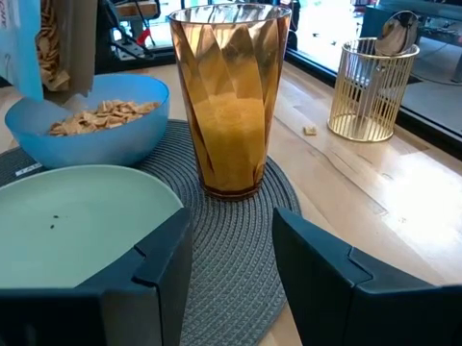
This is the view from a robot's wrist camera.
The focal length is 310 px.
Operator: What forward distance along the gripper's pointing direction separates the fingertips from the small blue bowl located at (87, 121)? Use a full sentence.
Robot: Moving straight along its axis, the tool tip reaches the level of the small blue bowl located at (87, 121) after 27.3 centimetres.
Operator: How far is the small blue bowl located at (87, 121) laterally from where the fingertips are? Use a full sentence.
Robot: The left-right offset of the small blue bowl located at (87, 121) with respect to the end effector is 16.0 centimetres to the left.
